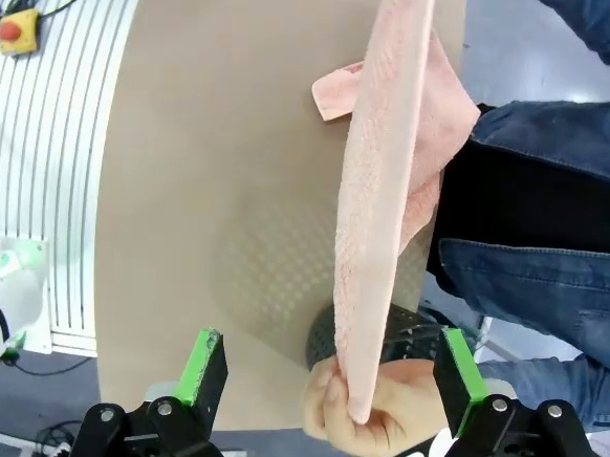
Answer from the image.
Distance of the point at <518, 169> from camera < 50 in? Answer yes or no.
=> yes
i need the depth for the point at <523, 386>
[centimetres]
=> 34.1 cm
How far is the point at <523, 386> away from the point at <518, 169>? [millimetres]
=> 335 mm
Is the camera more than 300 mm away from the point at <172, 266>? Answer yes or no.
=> yes
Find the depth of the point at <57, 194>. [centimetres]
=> 62.5 cm
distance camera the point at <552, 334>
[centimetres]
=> 45.4 cm
